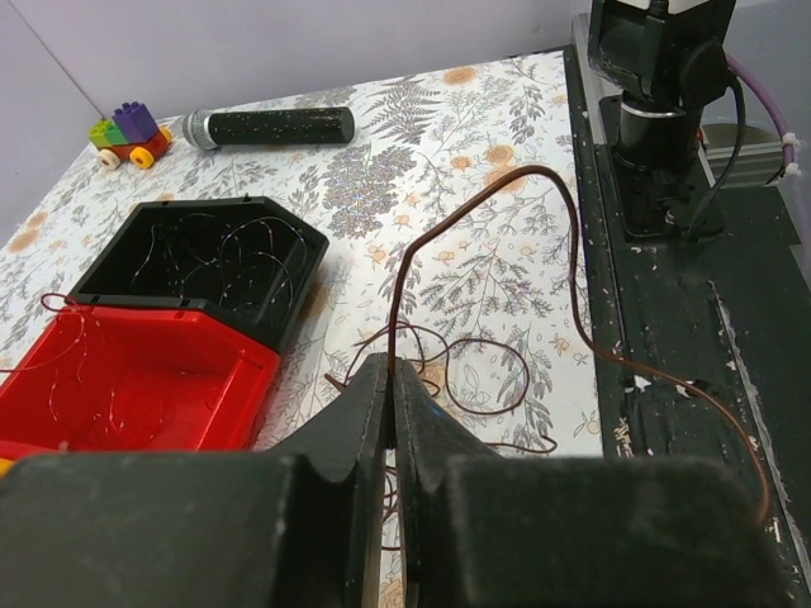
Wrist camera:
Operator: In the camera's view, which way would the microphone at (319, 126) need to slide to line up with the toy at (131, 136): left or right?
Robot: Left
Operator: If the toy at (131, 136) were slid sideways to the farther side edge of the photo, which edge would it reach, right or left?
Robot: Right
